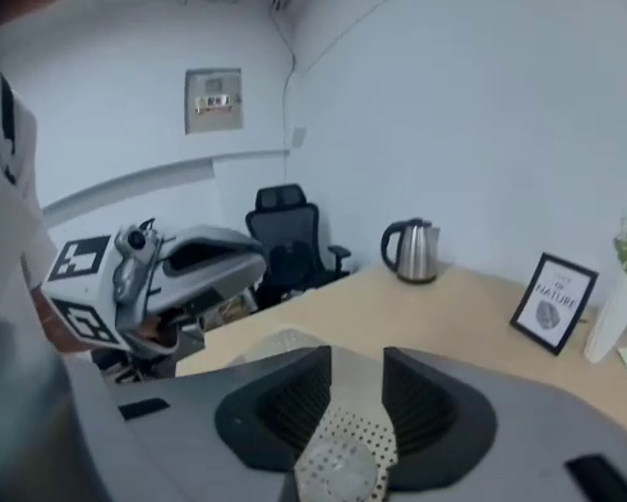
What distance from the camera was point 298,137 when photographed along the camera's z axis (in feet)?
4.988

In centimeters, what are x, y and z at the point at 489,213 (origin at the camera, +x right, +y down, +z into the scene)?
(62.9, -14.5, 51.6)

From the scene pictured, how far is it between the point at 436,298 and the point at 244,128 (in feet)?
6.059

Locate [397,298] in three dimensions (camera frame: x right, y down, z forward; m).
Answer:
(0.272, 0.156, 0.577)

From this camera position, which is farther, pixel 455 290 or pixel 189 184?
pixel 189 184

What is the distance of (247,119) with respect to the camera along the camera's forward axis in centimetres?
150.0

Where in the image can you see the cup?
[340,475]

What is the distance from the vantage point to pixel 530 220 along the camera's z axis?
0.388 m

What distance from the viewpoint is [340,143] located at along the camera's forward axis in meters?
1.126

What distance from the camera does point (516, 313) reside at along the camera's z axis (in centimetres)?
29.7

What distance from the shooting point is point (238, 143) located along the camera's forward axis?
1526 mm

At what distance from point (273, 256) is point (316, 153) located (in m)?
0.813

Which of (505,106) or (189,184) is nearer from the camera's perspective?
(505,106)

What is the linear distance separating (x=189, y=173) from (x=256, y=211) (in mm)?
729

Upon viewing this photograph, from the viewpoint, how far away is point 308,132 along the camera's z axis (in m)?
1.387

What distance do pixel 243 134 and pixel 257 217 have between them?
0.798 m

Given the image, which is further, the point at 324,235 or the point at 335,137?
the point at 324,235

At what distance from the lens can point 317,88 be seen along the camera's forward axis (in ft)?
3.873
